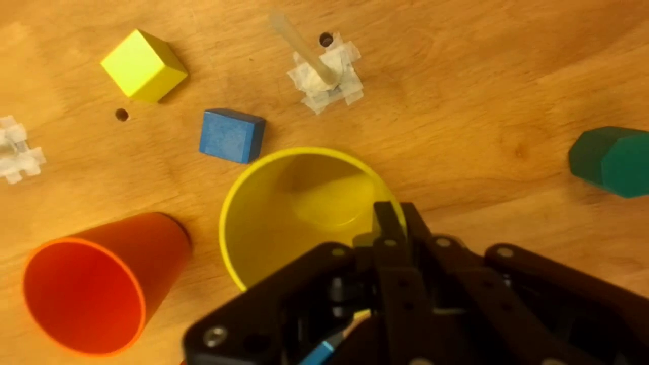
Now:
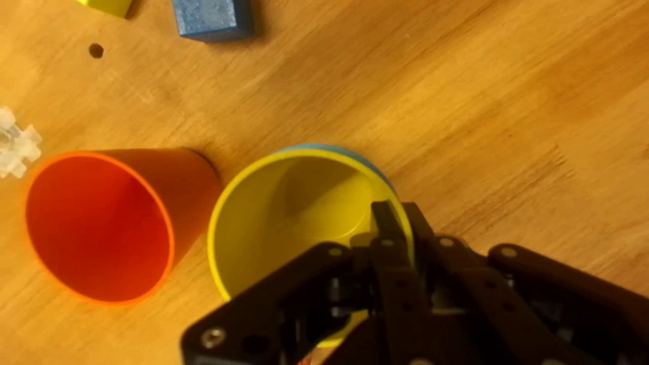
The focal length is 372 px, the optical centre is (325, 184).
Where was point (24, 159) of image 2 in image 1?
[22, 171]
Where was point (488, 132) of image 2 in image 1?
hidden
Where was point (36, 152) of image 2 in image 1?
[36, 170]
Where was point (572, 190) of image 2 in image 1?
hidden
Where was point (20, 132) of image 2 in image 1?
[27, 149]
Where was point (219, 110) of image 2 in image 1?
[210, 199]
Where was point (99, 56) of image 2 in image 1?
[123, 119]
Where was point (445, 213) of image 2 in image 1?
hidden
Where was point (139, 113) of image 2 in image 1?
[141, 175]
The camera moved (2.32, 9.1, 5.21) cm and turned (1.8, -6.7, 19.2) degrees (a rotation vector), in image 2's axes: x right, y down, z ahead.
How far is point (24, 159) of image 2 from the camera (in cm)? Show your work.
Same point in image 1: (22, 171)
Lens distortion: small
Corrected for the turn = (22, 171) rotated by (-1.8, 6.7, -19.2) degrees = (100, 269)
Shift in y = 269 - 159 = 110 px
Pixels from centre = 269 - 184 = 85 px
Depth = (focal length * move down - pixels from centre * move ahead) / shift = (372 * 9.1 - 85 * 5.21) / 110 = (3385.2 - 442.85) / 110 = 2942.35 / 110 = 26.7 cm
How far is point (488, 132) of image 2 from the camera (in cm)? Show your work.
Same point in image 1: hidden, so can't triangulate
Depth by eye ~ 22.2 cm
